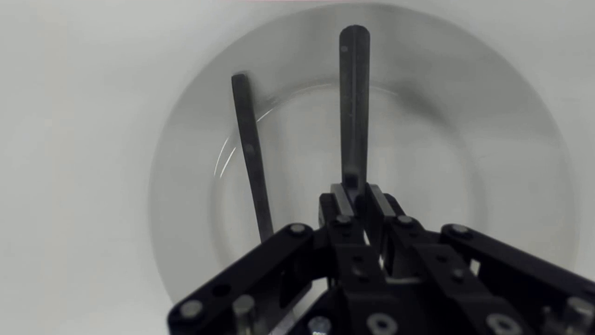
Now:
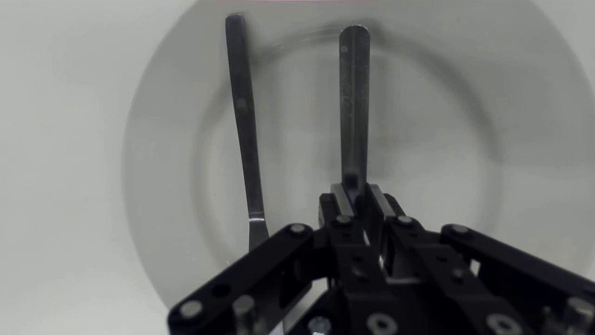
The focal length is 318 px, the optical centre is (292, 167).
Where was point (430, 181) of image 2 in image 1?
[422, 204]
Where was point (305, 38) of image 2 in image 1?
[301, 87]
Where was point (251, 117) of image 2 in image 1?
[258, 159]
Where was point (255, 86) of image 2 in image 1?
[260, 131]
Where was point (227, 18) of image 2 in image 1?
[232, 77]
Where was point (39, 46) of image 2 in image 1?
[72, 109]
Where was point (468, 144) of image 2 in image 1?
[452, 169]
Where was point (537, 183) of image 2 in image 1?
[517, 200]
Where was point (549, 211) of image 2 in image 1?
[531, 225]
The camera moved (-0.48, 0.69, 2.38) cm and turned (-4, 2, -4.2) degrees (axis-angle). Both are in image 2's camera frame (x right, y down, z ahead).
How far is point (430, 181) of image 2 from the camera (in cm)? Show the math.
Same point in image 1: (422, 204)
Lens distortion: small
Corrected for the turn = (422, 204) rotated by (4, -2, 4.2) degrees = (406, 190)
Disparity in x = 406 - 430 = -24 px
Pixels from centre = 406 - 292 = 114 px
Depth = (focal length · move right - pixels from centre · move ahead) / disparity = (318 · (-0.48) - 114 · 2.38) / (-24) = (-152.64 - 271.32) / (-24) = -423.96 / (-24) = 17.7 cm
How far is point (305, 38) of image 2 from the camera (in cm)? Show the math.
Same point in image 1: (301, 87)
Lens distortion: small
Corrected for the turn = (301, 87) rotated by (4, -2, 4.2) degrees = (297, 64)
Disparity in y = 64 - 38 = 26 px
Pixels from centre = 64 - 167 = -103 px
Depth = (focal length · move down - pixels from centre · move ahead) / disparity = (318 · 0.69 - (-103) · 2.38) / 26 = (219.42 - (-245.14)) / 26 = 464.56 / 26 = 17.9 cm
